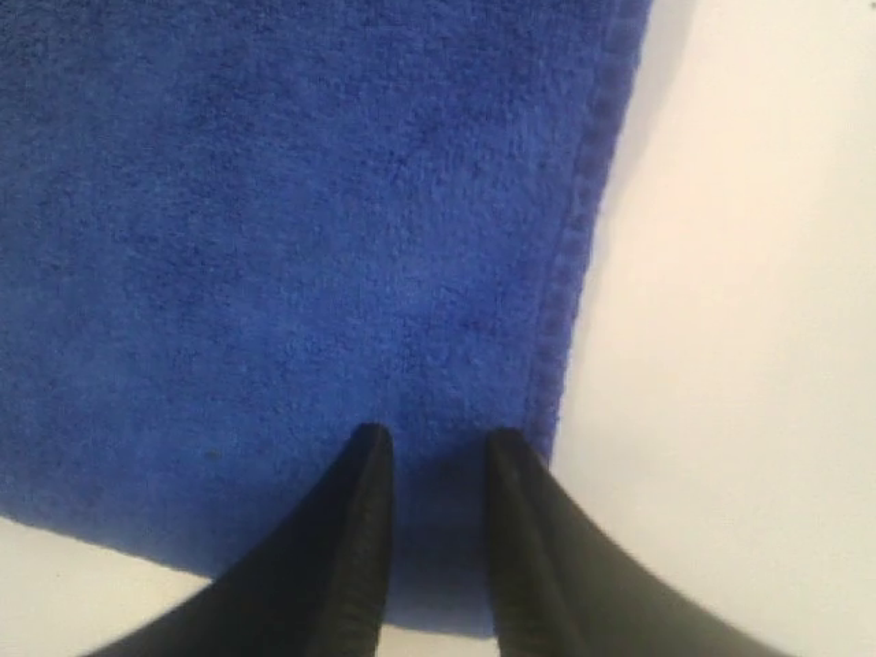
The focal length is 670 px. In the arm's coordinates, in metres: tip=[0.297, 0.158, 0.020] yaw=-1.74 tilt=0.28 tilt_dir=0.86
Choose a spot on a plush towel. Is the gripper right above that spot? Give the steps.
Plush towel: at (296, 222)
Spot straight below the gripper: (446, 453)
Error right in the image ≈ -0.030 m
Error up in the image ≈ 0.043 m
Image right, in the arm's axes = (cos(yaw), sin(yaw)) = (cos(-1.74), sin(-1.74)) = (-0.168, -0.986)
Image up, in the arm's axes = (-sin(yaw), cos(yaw)) = (0.986, -0.168)
Move = error right * image right + error up * image up = -0.030 * (-0.168, -0.986) + 0.043 * (0.986, -0.168) = (0.047, 0.022) m
Goal = tip + move = (0.297, 0.158) + (0.047, 0.022) = (0.344, 0.180) m
Distance to move = sqrt(0.047^2 + 0.022^2) = 0.052 m
Lined up (within 0.02 m)? 0.052 >= 0.02, so no
